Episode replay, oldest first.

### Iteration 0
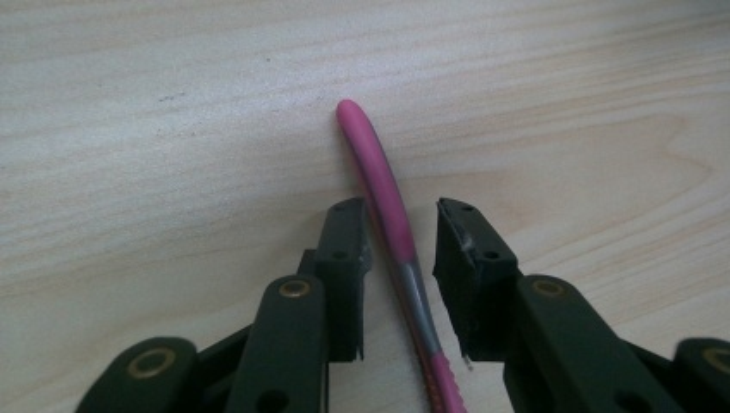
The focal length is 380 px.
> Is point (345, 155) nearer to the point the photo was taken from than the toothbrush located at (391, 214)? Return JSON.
{"result": false}

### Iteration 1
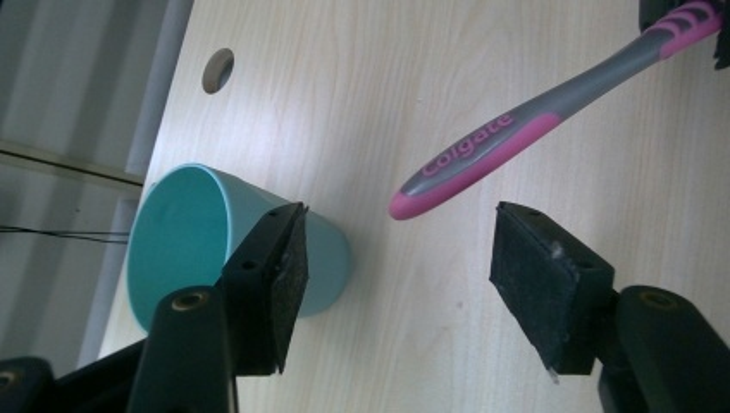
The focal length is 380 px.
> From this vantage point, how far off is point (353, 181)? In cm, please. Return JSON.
{"result_cm": 25.7}
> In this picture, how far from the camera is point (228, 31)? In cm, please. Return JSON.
{"result_cm": 38.0}
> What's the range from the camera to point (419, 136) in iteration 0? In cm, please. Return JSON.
{"result_cm": 11.6}
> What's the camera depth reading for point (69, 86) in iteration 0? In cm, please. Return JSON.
{"result_cm": 9.6}
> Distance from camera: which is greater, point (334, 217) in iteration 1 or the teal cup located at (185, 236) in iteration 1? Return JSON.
{"result": "point (334, 217) in iteration 1"}
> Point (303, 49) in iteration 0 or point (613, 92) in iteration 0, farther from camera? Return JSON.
{"result": "point (613, 92) in iteration 0"}
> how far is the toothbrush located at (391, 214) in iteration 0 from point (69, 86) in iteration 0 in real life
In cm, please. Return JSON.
{"result_cm": 9.0}
